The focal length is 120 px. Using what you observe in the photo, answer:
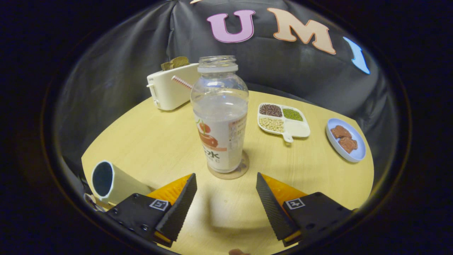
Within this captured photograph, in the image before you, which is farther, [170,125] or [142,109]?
[142,109]

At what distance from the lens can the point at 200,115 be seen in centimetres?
10.8

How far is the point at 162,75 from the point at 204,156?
1.055 feet

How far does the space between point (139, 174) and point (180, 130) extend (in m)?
0.181

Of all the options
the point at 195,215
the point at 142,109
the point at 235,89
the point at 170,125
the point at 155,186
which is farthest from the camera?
the point at 142,109

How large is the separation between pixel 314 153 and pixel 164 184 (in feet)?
1.114

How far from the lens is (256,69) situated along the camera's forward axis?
533 millimetres

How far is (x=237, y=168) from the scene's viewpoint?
0.208 metres

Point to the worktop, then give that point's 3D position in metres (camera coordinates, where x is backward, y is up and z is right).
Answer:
(159, 141), at (-0.279, -0.031, -0.193)

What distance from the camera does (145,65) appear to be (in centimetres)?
53.0

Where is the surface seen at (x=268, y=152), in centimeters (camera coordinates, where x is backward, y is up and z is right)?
(-23.4, -5.0, 8.4)

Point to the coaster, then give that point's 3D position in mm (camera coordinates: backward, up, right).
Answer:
(240,169), at (-206, -80, 22)

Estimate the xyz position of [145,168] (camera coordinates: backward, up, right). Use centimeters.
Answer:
(-21.0, -10.0, -19.9)

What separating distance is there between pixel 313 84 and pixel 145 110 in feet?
2.677

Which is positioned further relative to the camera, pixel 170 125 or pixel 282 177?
pixel 170 125

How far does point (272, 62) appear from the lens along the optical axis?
0.458 m

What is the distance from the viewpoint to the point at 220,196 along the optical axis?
0.168 metres

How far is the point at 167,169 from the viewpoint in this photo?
0.214m

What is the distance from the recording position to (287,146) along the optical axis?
0.241m
